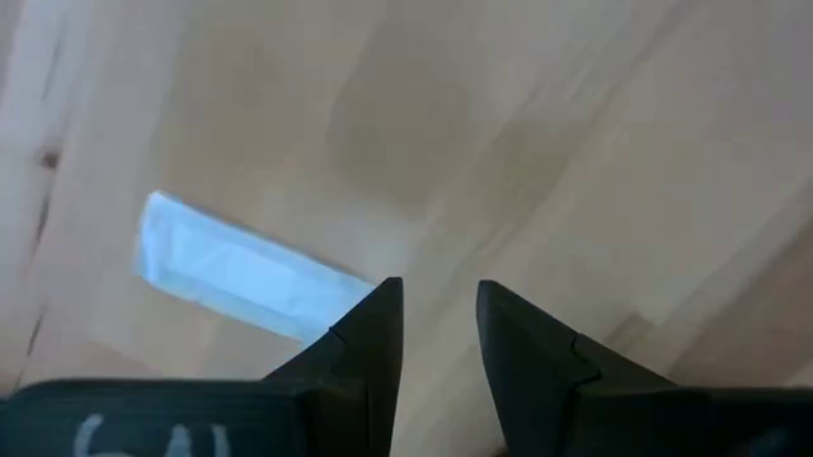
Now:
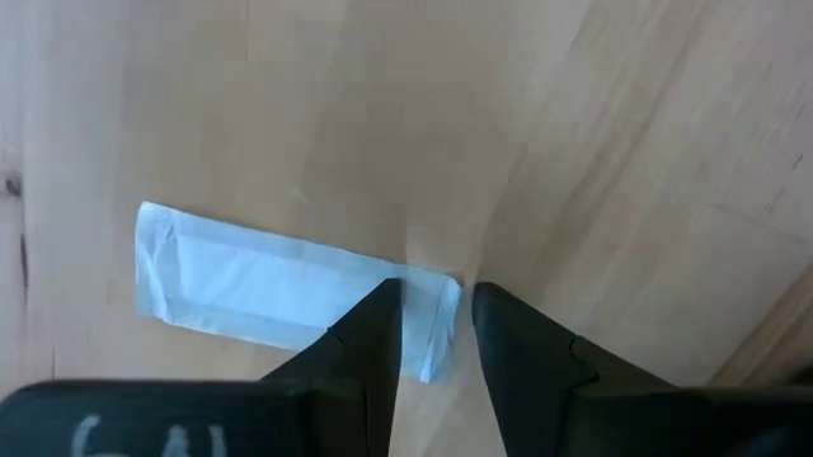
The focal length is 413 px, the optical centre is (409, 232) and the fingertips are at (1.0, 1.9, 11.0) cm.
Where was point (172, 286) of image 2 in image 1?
[164, 258]
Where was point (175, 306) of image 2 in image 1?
[163, 274]
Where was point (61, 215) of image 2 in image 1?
[84, 189]
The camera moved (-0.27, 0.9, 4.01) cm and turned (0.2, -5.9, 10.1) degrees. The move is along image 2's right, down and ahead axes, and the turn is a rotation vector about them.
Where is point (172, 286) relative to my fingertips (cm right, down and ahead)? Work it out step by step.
In image 1: (164, 258)
Lens distortion: small
Corrected for the turn = (164, 258) rotated by (-0.2, 5.9, -10.1) degrees = (226, 295)
Disparity in x = 226 - 172 = 54 px
Pixels from centre = 226 - 409 = -183 px
Depth = (focal length × move right - pixels from centre × move ahead) / disparity = (413 × (-0.27) - (-183) × 4.01) / 54 = (-111.51 - (-733.83)) / 54 = 622.32 / 54 = 11.5 cm
Right of the camera = (x - centre x) × depth / focal length = (172 - 409) × 11.5 / 413 = -6.6 cm
Down from the camera = (y - centre y) × depth / focal length = (286 - 232) × 11.5 / 413 = 1.5 cm
From the fingertips = (right, down, depth) - fingertips = (-6.6, 1.5, 11.5) - (1.0, 1.9, 11.0) = (-7.6, -0.4, 0.5) cm
Between the fingers? no
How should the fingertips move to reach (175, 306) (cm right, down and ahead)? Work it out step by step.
In image 1: (163, 274)
Lens distortion: small
Corrected for the turn = (163, 274) rotated by (-0.2, 5.9, -10.1) degrees = (228, 310)
Disparity in x = 228 - 175 = 53 px
Pixels from centre = 228 - 409 = -181 px
Depth = (focal length × move right - pixels from centre × move ahead) / disparity = (413 × (-0.27) - (-181) × 4.01) / 53 = (-111.51 - (-725.81)) / 53 = 614.3 / 53 = 11.6 cm
Right of the camera = (x - centre x) × depth / focal length = (175 - 409) × 11.6 / 413 = -6.6 cm
Down from the camera = (y - centre y) × depth / focal length = (306 - 232) × 11.6 / 413 = 2.1 cm
From the fingertips = (right, down, depth) - fingertips = (-6.6, 2.1, 11.6) - (1.0, 1.9, 11.0) = (-7.6, 0.2, 0.6) cm
Between the fingers? no
